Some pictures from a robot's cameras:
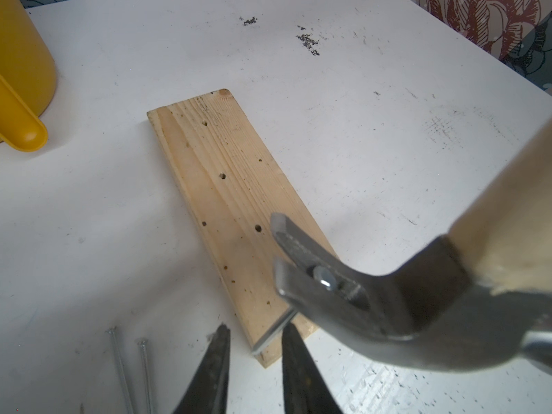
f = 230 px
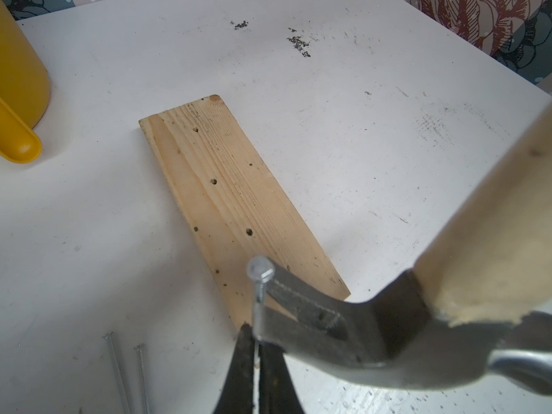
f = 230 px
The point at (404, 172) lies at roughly 280mm from the camera.
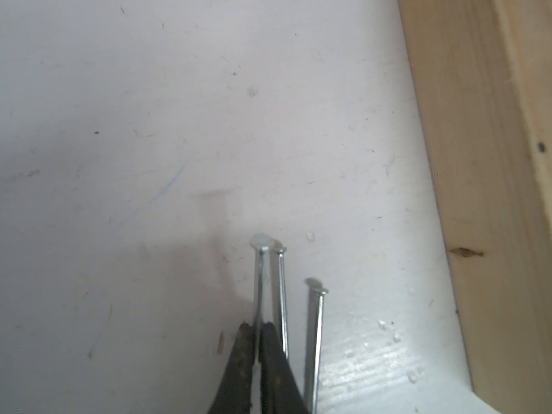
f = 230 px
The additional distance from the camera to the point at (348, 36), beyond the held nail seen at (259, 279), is 21mm.
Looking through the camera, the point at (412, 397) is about 107mm away.
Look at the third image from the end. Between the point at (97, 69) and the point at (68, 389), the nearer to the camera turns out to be the point at (68, 389).
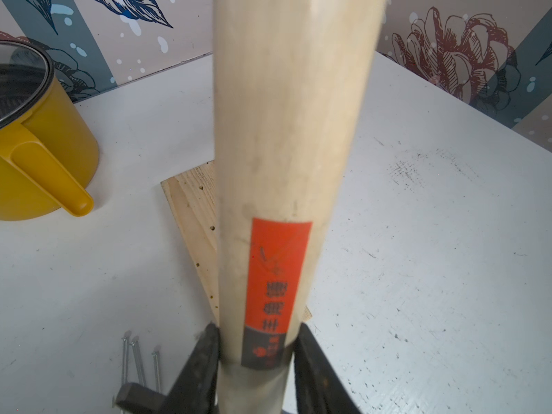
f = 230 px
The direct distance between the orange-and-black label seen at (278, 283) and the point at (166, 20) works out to 553mm.
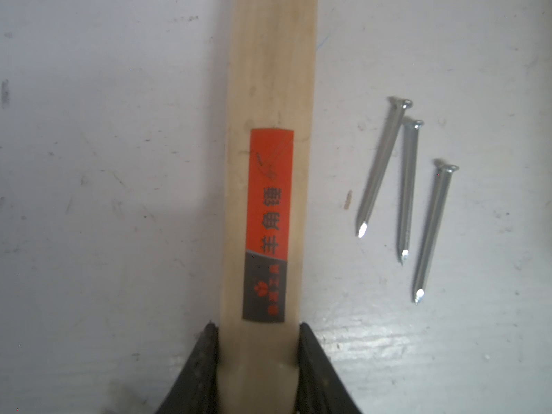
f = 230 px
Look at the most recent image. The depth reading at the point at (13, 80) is 92mm.
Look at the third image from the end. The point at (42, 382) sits 84mm from the camera.
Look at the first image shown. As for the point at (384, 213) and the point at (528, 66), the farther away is the point at (528, 66).
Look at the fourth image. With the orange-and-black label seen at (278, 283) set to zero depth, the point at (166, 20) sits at 362mm.
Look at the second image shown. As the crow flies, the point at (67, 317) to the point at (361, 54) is 457mm.
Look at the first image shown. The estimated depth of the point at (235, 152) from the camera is 191mm.
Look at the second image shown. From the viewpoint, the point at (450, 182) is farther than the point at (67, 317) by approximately 129mm.
